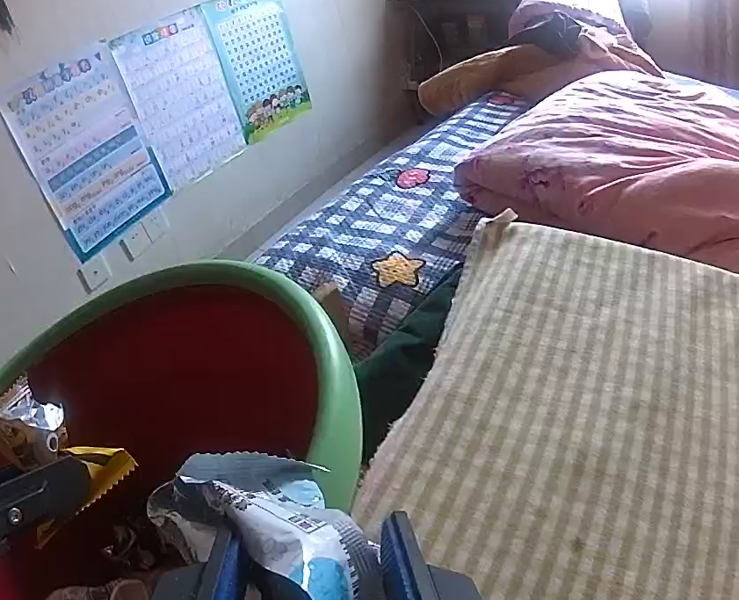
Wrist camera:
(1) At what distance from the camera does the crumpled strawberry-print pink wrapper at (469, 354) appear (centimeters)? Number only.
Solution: no crumpled strawberry-print pink wrapper visible
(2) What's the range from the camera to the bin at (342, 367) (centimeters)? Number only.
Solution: 23
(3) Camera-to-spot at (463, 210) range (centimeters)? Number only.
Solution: 108
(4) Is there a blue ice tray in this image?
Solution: nope
